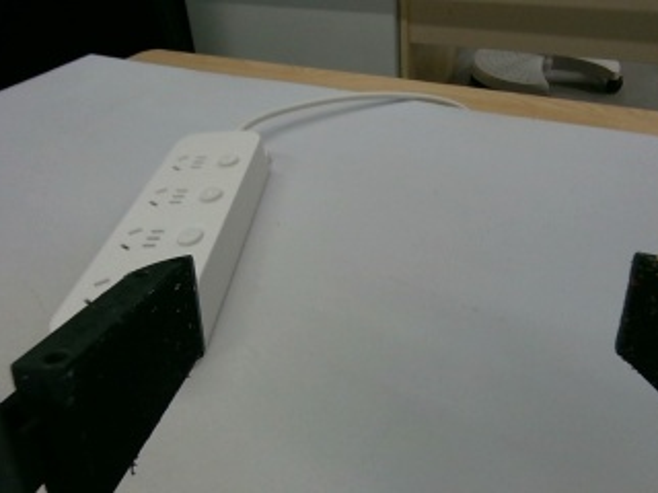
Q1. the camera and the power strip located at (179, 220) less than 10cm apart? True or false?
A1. False

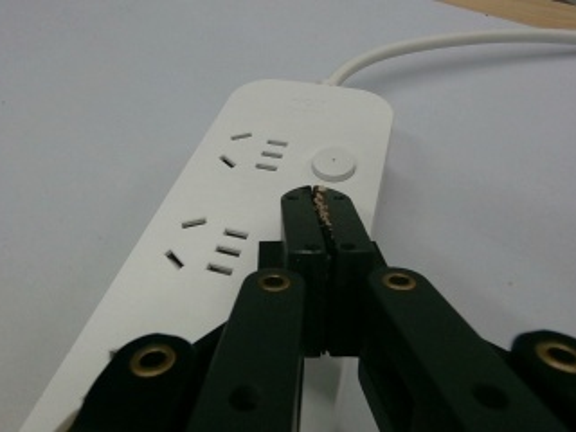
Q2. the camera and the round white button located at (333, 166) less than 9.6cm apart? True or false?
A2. False

